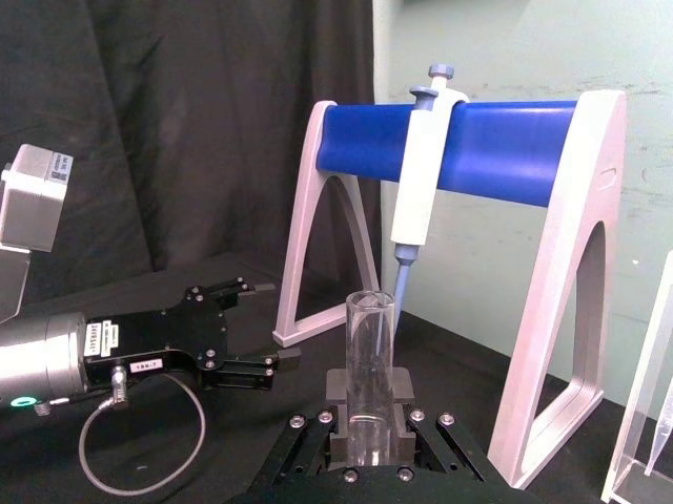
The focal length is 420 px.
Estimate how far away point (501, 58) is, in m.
0.66
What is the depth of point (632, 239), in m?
0.61
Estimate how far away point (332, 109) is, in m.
0.43
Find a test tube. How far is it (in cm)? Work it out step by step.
Pixel: (370, 336)
Edge pixels: (346, 379), (392, 379)
Size in the image = 392 - 346 = 46 px
Real size ~ 1.6 cm
Distance = focal length * real size / size in the image = 420 * 1.6 / 46 = 14.6 cm
